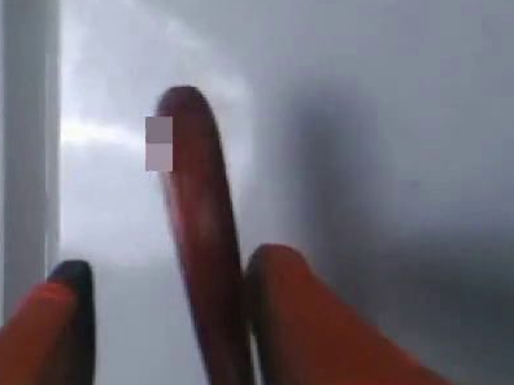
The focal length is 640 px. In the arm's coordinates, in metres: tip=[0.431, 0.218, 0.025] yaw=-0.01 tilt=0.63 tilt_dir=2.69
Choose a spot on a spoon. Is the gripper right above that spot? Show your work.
Spoon: pixel (203, 205)
Where the gripper would land: (270, 256)
Error right in the image ≈ 0.012 m (as if seen from straight overhead; perspective puts the point's pixel left of the landing spot)
Error up in the image ≈ 0.024 m
Image right, in the arm's axes = (cos(yaw), sin(yaw)) = (cos(-0.01), sin(-0.01)) = (1.000, -0.010)
Image up, in the arm's axes = (-sin(yaw), cos(yaw)) = (0.010, 1.000)
Move = error right · image right + error up · image up = 0.012 · (1.000, -0.010) + 0.024 · (0.010, 1.000) = (0.012, 0.024) m
New position = tip + move = (0.431, 0.218) + (0.012, 0.024) = (0.443, 0.242) m
Distance to move = √(0.012² + 0.024²) = 0.027 m
Lined up (within 0.02 m)? 0.027 ≥ 0.02, so no
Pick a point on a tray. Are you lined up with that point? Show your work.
Tray: pixel (24, 43)
Where the gripper would land: (270, 256)
Error right in the image ≈ -0.080 m
Error up in the image ≈ 0.052 m
Image right, in the arm's axes = (cos(yaw), sin(yaw)) = (cos(-0.01), sin(-0.01)) = (1.000, -0.010)
Image up, in the arm's axes = (-sin(yaw), cos(yaw)) = (0.010, 1.000)
Move = error right · image right + error up · image up = -0.080 · (1.000, -0.010) + 0.052 · (0.010, 1.000) = (-0.079, 0.053) m
New position = tip + move = (0.431, 0.218) + (-0.079, 0.053) = (0.352, 0.271) m
Distance to move = √((-0.079)² + 0.053²) = 0.095 m
Lined up (within 0.02 m)? 0.095 ≥ 0.02, so no
